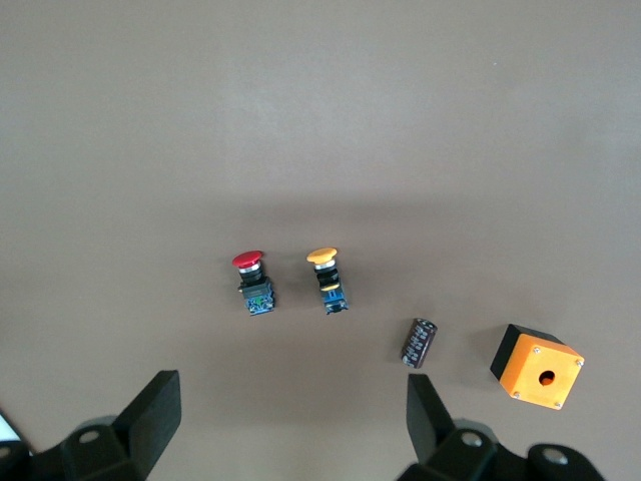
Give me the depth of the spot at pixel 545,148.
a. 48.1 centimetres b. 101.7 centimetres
a.
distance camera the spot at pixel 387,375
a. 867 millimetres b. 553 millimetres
b.
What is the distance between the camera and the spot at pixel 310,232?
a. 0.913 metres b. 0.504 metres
b.
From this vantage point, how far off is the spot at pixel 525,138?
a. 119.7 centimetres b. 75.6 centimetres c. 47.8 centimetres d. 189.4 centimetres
c.
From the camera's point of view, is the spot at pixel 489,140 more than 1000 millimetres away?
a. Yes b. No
b.
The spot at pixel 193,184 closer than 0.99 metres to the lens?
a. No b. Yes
b.
